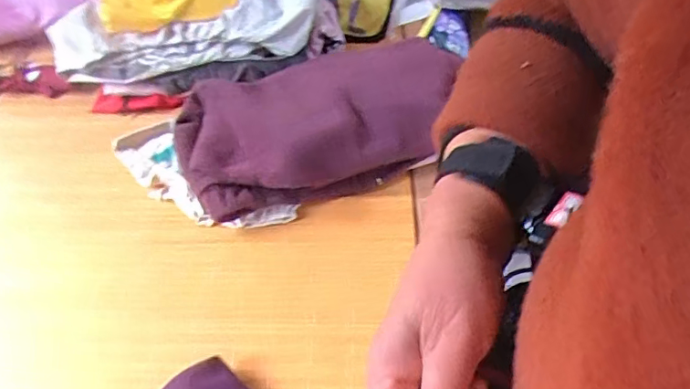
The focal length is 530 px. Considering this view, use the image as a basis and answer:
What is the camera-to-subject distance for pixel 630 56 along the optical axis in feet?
0.589

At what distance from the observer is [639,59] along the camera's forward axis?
0.176m

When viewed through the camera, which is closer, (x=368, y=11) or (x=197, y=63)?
(x=197, y=63)

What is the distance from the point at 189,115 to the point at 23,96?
1.162 ft

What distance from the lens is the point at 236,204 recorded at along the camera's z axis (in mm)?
766

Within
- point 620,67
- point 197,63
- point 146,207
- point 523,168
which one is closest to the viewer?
point 620,67

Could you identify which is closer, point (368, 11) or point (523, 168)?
point (523, 168)

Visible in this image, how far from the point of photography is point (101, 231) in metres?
0.805

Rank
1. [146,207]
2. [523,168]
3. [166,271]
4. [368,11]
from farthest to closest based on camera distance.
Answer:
[368,11]
[146,207]
[166,271]
[523,168]

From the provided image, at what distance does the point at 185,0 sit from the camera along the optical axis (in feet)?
2.998

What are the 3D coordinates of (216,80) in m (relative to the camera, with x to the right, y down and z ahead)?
(-0.216, -0.191, 0.898)

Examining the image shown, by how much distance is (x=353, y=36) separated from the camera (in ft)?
3.580

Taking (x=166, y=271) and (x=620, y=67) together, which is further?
(x=166, y=271)

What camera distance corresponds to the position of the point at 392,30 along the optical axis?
1109 mm

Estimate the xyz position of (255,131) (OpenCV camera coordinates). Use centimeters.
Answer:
(-13.7, -9.5, 81.4)

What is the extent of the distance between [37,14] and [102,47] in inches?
10.09

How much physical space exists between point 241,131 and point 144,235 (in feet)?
0.691

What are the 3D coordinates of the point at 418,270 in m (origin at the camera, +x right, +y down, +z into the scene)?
(0.039, 0.041, 0.284)

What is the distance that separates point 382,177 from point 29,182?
1.850 feet

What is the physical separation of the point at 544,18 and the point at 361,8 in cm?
92.5

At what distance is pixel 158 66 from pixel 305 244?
416 mm

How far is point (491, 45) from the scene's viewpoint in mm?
346

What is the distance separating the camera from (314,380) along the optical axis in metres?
0.630
